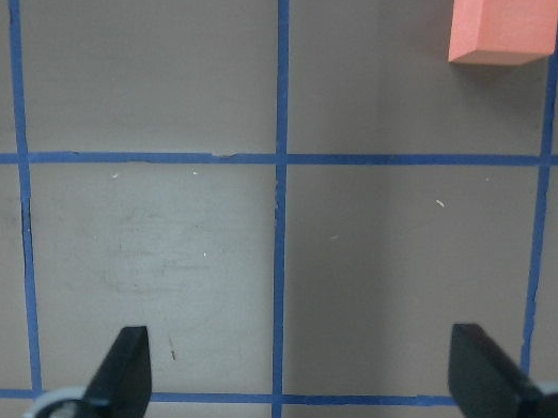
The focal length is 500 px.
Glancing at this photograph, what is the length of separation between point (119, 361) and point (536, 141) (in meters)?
0.442

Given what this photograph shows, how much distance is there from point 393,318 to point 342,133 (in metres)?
0.181

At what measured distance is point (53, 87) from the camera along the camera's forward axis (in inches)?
17.43

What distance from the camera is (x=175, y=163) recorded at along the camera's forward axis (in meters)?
0.454

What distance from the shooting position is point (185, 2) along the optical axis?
435mm

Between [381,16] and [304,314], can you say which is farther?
[304,314]

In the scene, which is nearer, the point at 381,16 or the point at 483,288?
the point at 381,16

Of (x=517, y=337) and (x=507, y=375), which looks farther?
(x=517, y=337)

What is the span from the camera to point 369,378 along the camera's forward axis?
48.6cm

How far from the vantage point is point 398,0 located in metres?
0.438

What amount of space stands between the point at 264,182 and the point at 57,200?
193mm

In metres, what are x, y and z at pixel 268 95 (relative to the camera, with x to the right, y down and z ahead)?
(-0.009, -0.101, 0.447)

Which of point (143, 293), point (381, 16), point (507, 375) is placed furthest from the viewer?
point (143, 293)

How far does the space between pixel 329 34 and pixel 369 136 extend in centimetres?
9.5

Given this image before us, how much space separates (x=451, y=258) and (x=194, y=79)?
0.287 metres

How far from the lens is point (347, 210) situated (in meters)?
0.462

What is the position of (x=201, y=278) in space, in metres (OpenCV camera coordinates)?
(-0.073, 0.066, 0.470)

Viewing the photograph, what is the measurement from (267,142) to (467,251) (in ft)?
0.693

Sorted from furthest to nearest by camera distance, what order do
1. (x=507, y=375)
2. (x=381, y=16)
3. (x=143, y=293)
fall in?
(x=143, y=293) > (x=381, y=16) > (x=507, y=375)

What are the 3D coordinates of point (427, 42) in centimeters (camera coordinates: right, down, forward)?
(12.9, -14.6, 44.3)

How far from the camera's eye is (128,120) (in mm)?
448

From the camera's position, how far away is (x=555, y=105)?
453 mm

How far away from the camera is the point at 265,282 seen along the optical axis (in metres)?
0.471
